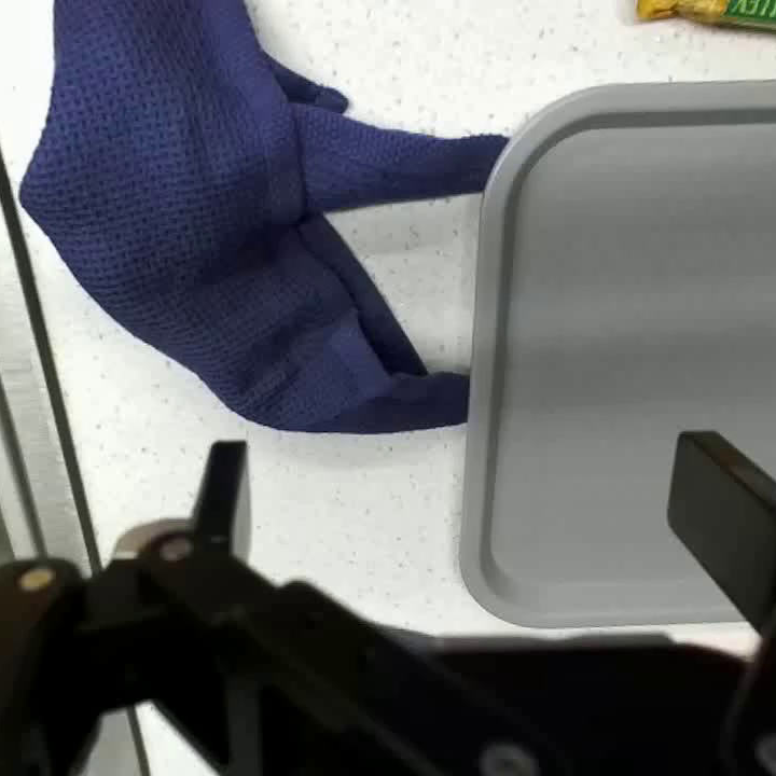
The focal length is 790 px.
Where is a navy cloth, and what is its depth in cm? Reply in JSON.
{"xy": [203, 152], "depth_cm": 31.8}
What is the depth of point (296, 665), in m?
0.08
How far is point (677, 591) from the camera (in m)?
0.47
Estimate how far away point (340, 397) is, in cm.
37.8
